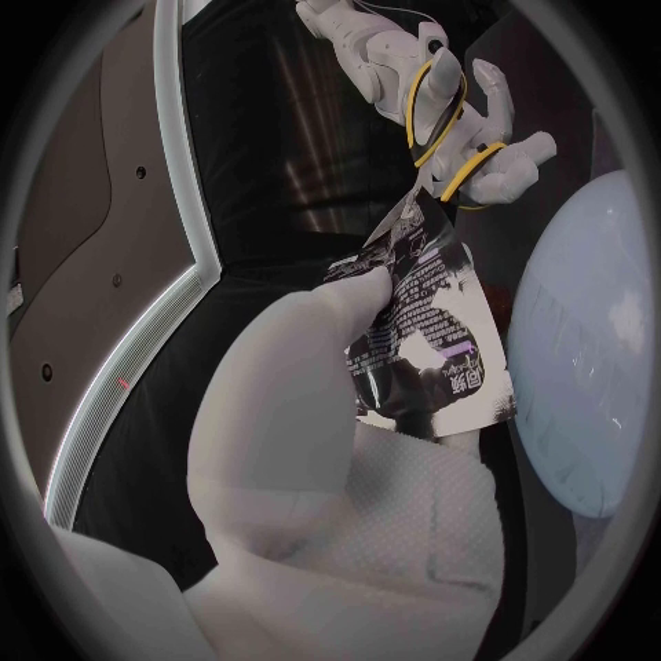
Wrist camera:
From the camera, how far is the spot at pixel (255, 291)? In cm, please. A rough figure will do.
123 cm, roughly.

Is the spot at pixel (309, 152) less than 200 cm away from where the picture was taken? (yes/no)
Yes.

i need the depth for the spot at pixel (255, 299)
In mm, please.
1173 mm.

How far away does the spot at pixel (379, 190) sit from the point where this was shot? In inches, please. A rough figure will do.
Somewhere near 36 in.

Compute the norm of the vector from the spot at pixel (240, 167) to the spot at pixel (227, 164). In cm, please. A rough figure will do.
Looks like 10 cm.

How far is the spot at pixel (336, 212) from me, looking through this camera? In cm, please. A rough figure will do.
Estimated at 107 cm.

